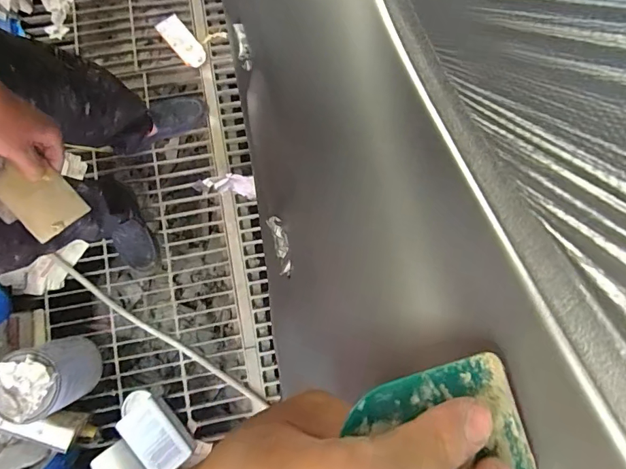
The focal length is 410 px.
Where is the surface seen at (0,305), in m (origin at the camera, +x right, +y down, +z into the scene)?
(-0.772, 0.172, 1.055)

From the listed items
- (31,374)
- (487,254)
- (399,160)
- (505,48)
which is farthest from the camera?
(31,374)

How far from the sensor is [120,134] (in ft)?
3.30

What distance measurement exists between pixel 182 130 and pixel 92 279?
0.49m

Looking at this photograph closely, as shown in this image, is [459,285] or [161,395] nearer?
[459,285]

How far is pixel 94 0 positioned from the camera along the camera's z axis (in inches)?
48.59

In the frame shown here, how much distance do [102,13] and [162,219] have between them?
2.212 ft

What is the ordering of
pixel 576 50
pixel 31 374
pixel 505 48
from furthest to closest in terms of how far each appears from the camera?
pixel 31 374 > pixel 505 48 > pixel 576 50

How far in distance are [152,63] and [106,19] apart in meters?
0.21

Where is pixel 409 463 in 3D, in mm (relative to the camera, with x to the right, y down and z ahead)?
(30, 69, 130)

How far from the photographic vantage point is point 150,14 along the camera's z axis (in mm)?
1262

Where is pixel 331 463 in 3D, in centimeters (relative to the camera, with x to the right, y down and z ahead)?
(0.6, 7.1, 13.5)

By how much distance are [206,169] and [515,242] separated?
1173 millimetres

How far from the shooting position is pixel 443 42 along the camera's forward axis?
0.552 ft

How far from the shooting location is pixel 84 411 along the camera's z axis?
111.5 cm

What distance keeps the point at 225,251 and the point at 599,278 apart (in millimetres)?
1151

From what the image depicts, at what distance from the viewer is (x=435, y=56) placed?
173 mm

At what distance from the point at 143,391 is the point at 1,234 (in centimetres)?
64.5

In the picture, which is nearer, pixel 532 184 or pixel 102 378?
pixel 532 184

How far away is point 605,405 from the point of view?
5.19 inches

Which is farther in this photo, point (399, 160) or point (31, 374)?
point (31, 374)

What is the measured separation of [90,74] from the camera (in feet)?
2.80

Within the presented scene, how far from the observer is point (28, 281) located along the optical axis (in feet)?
3.77
